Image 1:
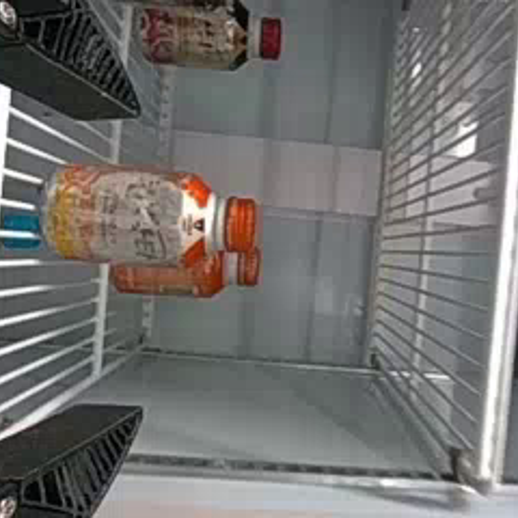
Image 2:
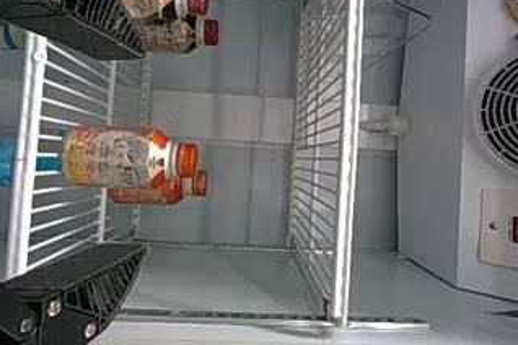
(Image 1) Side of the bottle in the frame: left.
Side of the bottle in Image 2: left.
